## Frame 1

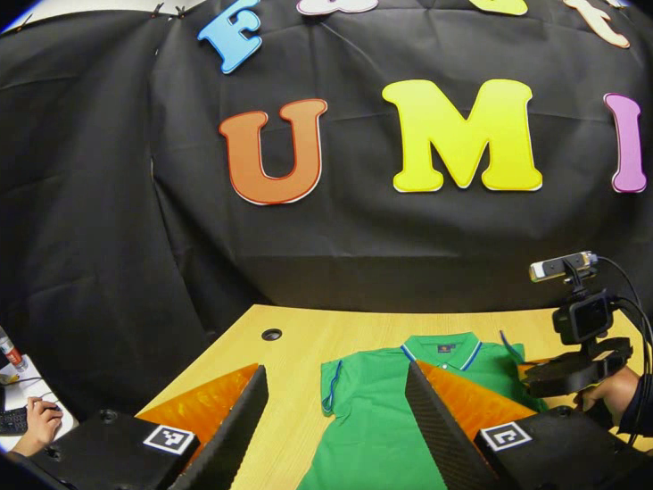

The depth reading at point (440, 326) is 613 mm.
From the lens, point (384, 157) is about 611 mm away.
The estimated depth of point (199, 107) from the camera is 689 mm.
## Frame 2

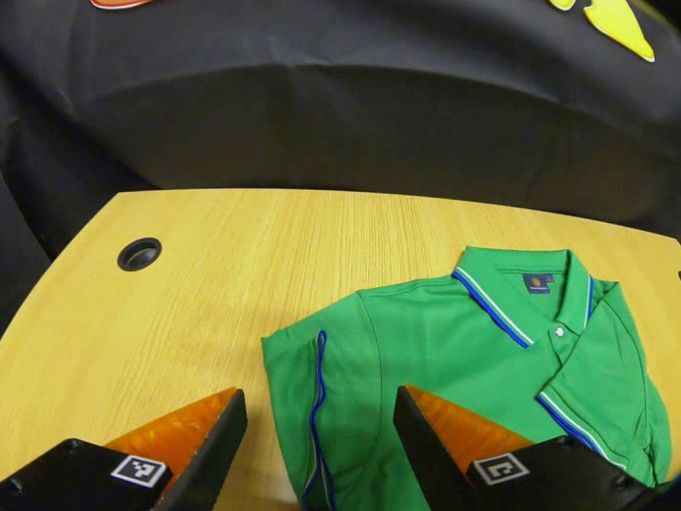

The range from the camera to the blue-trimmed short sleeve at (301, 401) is 179 mm.
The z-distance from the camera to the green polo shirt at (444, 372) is 196 mm.
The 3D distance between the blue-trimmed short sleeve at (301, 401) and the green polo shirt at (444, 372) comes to 102 mm.
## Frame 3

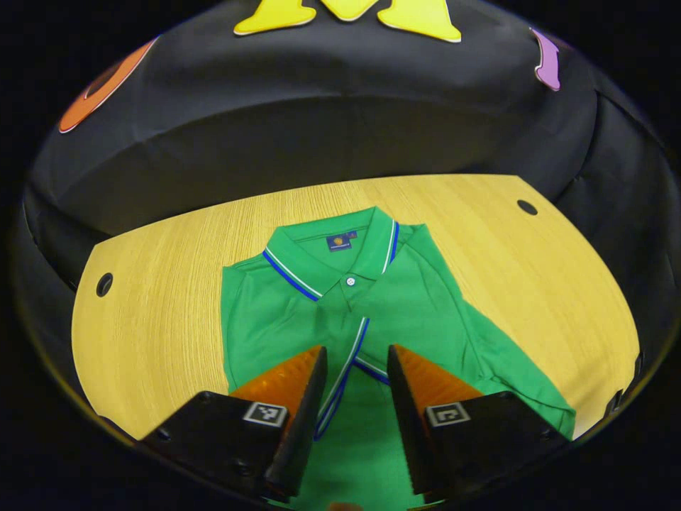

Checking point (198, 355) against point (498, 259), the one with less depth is point (198, 355).
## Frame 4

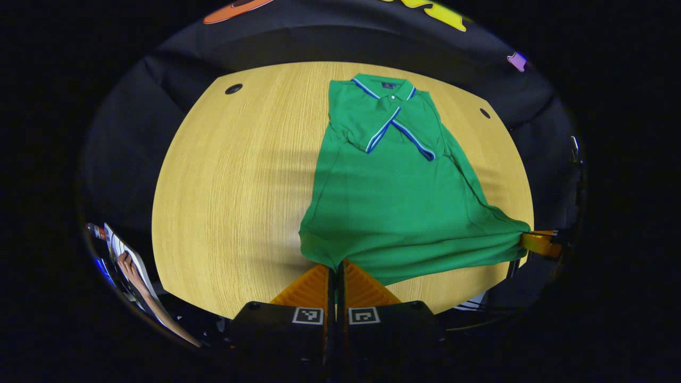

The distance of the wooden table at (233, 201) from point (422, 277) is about 340 mm.
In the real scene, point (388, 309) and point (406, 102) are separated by 432 mm, point to point.
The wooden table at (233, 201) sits 242 mm from the camera.
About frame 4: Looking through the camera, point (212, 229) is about 225 mm away.
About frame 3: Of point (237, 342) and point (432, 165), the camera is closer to point (237, 342).
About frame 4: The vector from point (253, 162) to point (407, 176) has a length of 265 mm.
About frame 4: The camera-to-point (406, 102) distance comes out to 327 mm.
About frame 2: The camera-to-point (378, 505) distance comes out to 121 mm.
